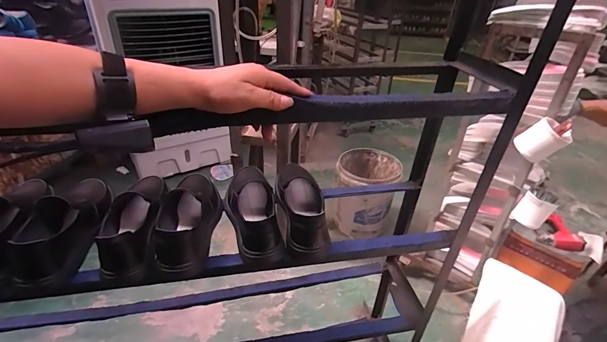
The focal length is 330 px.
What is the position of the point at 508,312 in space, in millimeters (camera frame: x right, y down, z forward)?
(592, 407, 947)

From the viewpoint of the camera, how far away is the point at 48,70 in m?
0.30

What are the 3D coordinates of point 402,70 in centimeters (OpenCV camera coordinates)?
(19.4, -19.6, 64.3)

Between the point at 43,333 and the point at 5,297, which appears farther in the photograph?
the point at 43,333

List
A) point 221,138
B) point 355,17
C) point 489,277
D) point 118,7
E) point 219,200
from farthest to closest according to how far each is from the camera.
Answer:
point 355,17 → point 221,138 → point 118,7 → point 489,277 → point 219,200

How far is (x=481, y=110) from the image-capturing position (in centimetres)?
49.1

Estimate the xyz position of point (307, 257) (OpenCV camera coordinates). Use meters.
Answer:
(0.007, 0.157, 0.594)

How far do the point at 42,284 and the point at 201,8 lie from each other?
1529mm

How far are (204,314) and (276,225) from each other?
0.88 meters

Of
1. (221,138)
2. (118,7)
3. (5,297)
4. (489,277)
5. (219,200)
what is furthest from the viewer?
(221,138)

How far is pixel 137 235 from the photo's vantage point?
53.0cm

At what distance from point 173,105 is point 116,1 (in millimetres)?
1446

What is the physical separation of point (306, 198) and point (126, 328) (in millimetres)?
963

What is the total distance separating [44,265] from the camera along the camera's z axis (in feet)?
1.67

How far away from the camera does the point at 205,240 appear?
593 mm

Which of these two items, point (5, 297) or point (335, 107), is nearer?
point (335, 107)

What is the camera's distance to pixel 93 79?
1.089ft

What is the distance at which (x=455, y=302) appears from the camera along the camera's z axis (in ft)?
4.36

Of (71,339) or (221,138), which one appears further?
(221,138)

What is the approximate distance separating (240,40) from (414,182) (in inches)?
28.11

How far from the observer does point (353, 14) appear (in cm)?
247.5

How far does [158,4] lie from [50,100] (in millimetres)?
1517

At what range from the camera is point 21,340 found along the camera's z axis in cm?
114.7
